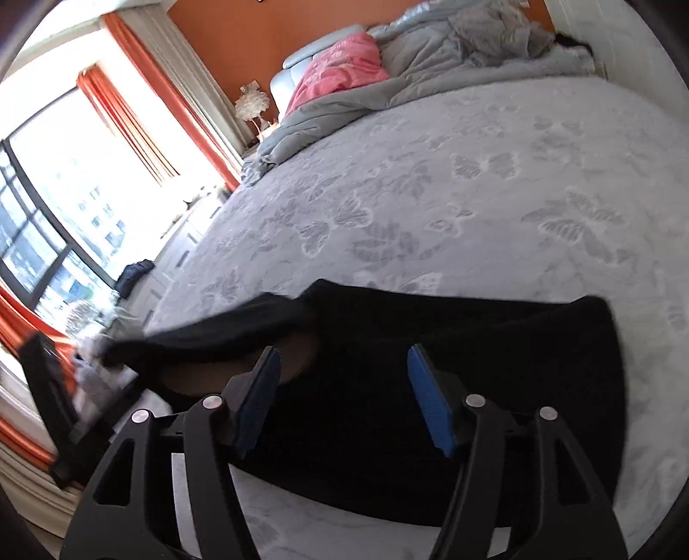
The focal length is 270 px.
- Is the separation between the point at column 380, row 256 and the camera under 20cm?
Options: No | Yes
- No
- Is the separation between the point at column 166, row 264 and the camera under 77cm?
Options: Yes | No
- No
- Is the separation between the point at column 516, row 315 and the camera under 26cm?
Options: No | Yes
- Yes
